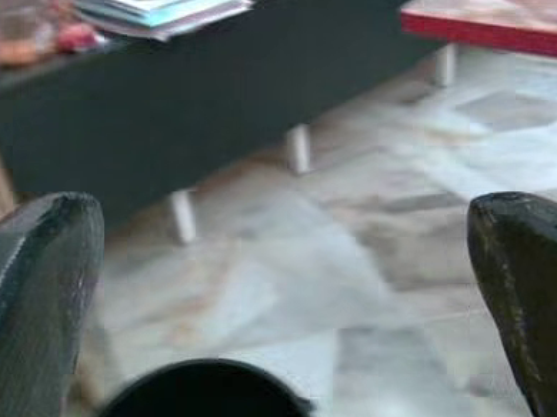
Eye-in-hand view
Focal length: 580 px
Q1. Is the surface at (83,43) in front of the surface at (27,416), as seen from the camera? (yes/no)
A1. No.

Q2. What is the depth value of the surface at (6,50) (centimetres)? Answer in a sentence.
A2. The surface at (6,50) is at a depth of 92.6 centimeters.

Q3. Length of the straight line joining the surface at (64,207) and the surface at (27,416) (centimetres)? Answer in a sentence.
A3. The actual distance between the surface at (64,207) and the surface at (27,416) is close to 2.9 centimeters.

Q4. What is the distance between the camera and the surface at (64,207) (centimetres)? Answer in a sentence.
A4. The camera is separated from the surface at (64,207) by 8.5 centimeters.

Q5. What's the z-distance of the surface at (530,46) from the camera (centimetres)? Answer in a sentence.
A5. From the lens, the surface at (530,46) is about 40.0 centimeters away.

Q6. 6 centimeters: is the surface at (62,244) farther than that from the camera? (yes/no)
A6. Yes.

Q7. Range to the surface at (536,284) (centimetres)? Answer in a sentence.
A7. The depth of the surface at (536,284) is 8.3 centimeters.

